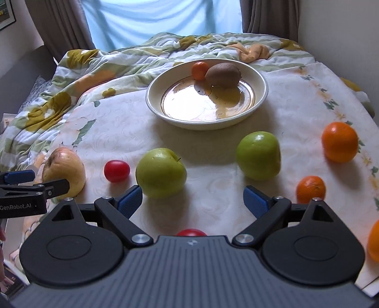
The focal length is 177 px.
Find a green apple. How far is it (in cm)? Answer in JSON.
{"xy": [161, 175], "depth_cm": 16.5}
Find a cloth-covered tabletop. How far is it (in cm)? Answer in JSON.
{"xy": [213, 208], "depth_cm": 17.6}
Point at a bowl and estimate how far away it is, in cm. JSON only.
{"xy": [262, 95], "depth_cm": 23.8}
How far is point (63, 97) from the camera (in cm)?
74.5
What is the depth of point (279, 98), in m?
0.272
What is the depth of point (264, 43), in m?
0.816
